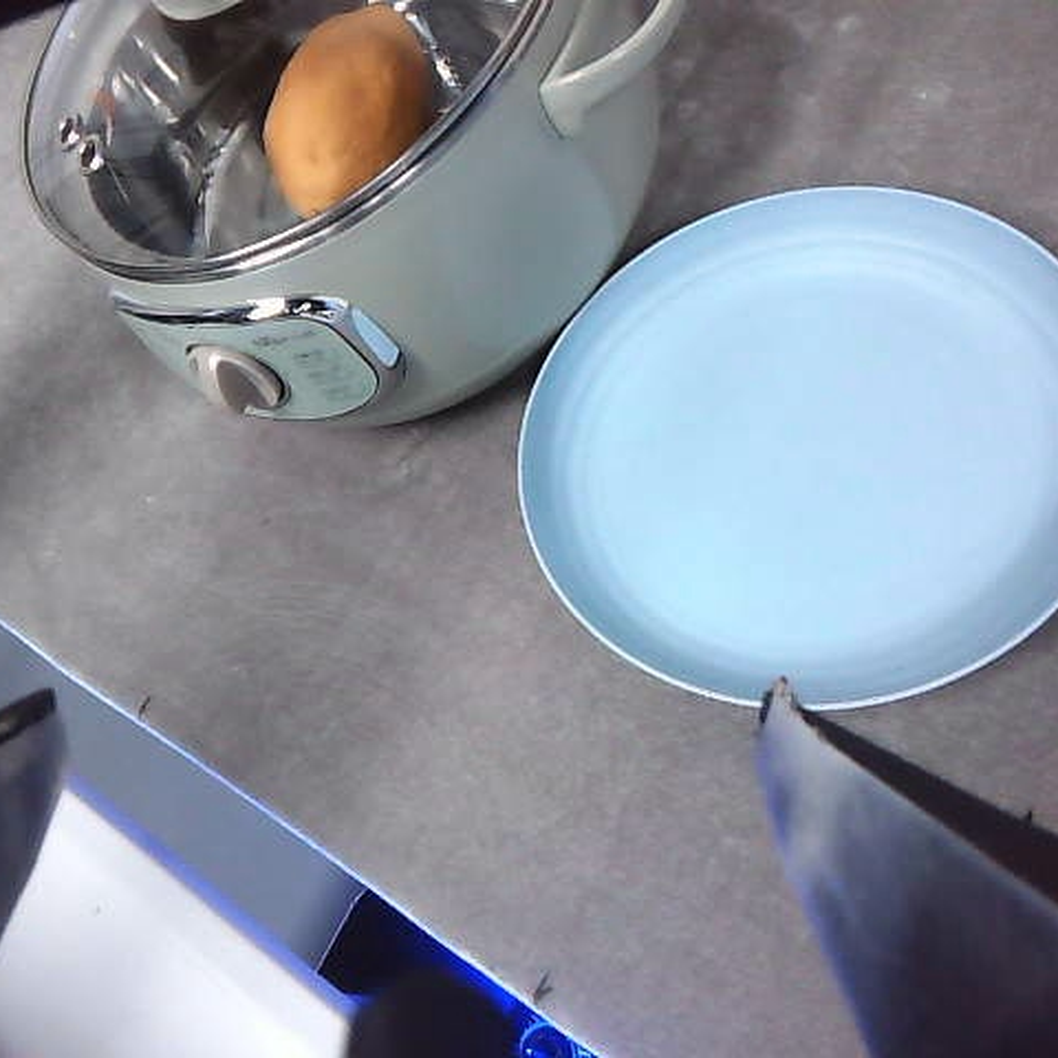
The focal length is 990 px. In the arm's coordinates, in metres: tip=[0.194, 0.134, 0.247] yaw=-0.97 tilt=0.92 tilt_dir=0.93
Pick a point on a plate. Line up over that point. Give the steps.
Plate: pixel (810, 441)
Spot straight below the gripper: (688, 915)
Gap right in the picture ≈ 0.065 m
Gap up in the picture ≈ 0.158 m
Picture right, in the arm's axes = (cos(yaw), sin(yaw)) = (cos(-0.97), sin(-0.97)) = (0.565, -0.825)
Picture up, in the arm's axes = (-sin(yaw), cos(yaw)) = (0.825, 0.565)
Move = gap right · picture right + gap up · picture up = 0.065 · (0.565, -0.825) + 0.158 · (0.825, 0.565) = (0.167, 0.036) m
Goal = tip + move = (0.194, 0.134) + (0.167, 0.036) = (0.361, 0.170) m
Length of the move = √(0.167² + 0.036²) = 0.171 m
Lined up before the move (within 0.02 m)? 0.171 ≥ 0.02, so no
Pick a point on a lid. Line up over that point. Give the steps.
Lid: pixel (148, 175)
Spot straight below the gripper: (688, 915)
Gap right in the picture ≈ -0.188 m
Gap up in the picture ≈ 0.308 m
Picture right, in the arm's axes = (cos(yaw), sin(yaw)) = (cos(-0.97), sin(-0.97)) = (0.565, -0.825)
Picture up, in the arm's axes = (-sin(yaw), cos(yaw)) = (0.825, 0.565)
Move = gap right · picture right + gap up · picture up = -0.188 · (0.565, -0.825) + 0.308 · (0.825, 0.565) = (0.148, 0.329) m
Goal = tip + move = (0.194, 0.134) + (0.148, 0.329) = (0.342, 0.463) m
Length of the move = √(0.148² + 0.329²) = 0.361 m
Lined up before the move (within 0.02 m)? 0.361 ≥ 0.02, so no
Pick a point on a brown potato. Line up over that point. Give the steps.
Brown potato: pixel (349, 109)
Spot straight below the gripper: (688, 915)
Gap right in the picture ≈ -0.082 m
Gap up in the picture ≈ 0.293 m
Picture right, in the arm's axes = (cos(yaw), sin(yaw)) = (cos(-0.97), sin(-0.97)) = (0.565, -0.825)
Picture up, in the arm's axes = (-sin(yaw), cos(yaw)) = (0.825, 0.565)
Move = gap right · picture right + gap up · picture up = -0.082 · (0.565, -0.825) + 0.293 · (0.825, 0.565) = (0.195, 0.233) m
Goal = tip + move = (0.194, 0.134) + (0.195, 0.233) = (0.389, 0.367) m
Length of the move = √(0.195² + 0.233²) = 0.304 m
Lined up before the move (within 0.02 m)? 0.304 ≥ 0.02, so no
